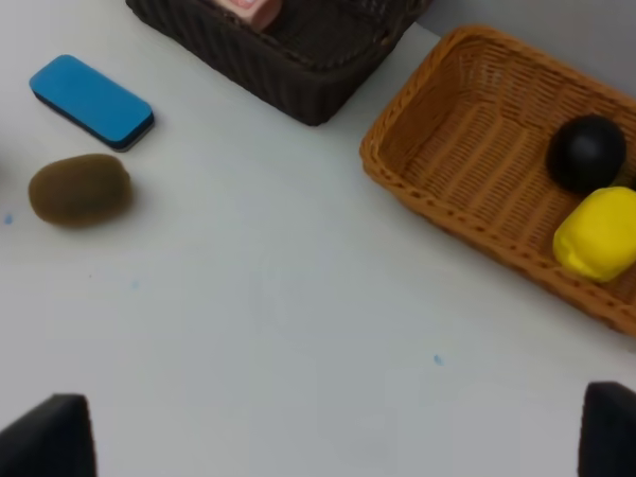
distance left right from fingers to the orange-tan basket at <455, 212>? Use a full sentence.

The side-to-side move that centers the gripper on the orange-tan basket at <455, 212> is 0.101 m to the right.

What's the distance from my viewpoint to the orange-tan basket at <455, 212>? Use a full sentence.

The camera sees the orange-tan basket at <455, 212> at a depth of 0.481 m.

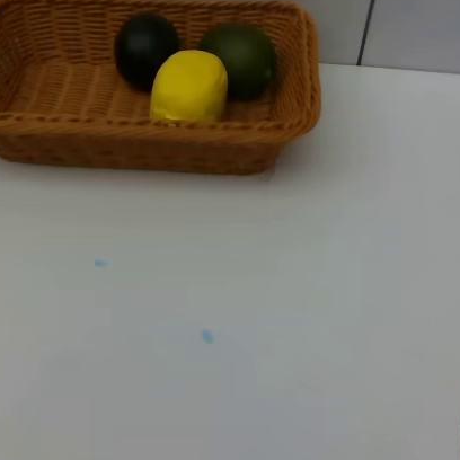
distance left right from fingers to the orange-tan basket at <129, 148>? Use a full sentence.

The side-to-side move that centers the gripper on the orange-tan basket at <129, 148> is 0.046 m to the left.

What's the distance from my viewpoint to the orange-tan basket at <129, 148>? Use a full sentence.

The camera sees the orange-tan basket at <129, 148> at a depth of 0.517 m.

